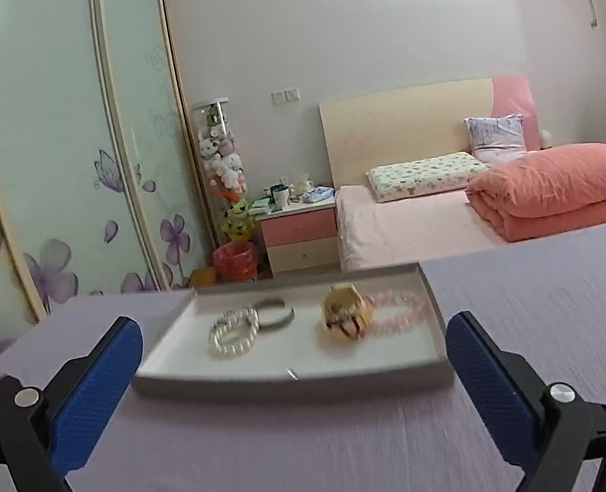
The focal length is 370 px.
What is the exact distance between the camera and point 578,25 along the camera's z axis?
1.85 m

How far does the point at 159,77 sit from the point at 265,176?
3.144 feet

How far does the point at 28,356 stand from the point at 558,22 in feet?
10.88

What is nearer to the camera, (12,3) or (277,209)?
(12,3)

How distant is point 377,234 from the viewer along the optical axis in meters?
1.54

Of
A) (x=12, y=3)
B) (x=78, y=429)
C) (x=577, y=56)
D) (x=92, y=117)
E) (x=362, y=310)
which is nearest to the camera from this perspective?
(x=78, y=429)

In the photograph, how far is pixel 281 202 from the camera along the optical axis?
2193 mm

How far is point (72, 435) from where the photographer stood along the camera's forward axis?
6.5 centimetres

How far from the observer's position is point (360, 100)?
84.85 inches

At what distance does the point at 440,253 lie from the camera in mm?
1245

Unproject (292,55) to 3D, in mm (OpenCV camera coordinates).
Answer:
(-65, -1221, 2137)

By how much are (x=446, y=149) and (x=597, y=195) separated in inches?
50.00

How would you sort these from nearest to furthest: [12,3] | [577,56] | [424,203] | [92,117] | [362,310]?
[362,310], [12,3], [92,117], [424,203], [577,56]

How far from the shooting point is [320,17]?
2.04 meters

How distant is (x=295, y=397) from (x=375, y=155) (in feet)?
6.92

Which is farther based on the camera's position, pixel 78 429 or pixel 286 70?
pixel 286 70

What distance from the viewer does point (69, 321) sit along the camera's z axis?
21.95 inches

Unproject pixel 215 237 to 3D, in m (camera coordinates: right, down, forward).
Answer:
(-0.610, -0.054, 2.525)

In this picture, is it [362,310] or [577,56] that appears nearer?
[362,310]

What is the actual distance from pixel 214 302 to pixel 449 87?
7.177 ft

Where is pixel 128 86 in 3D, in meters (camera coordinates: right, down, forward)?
(-0.891, -0.794, 1.588)

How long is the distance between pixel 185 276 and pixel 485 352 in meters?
2.08

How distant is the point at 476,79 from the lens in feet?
6.83
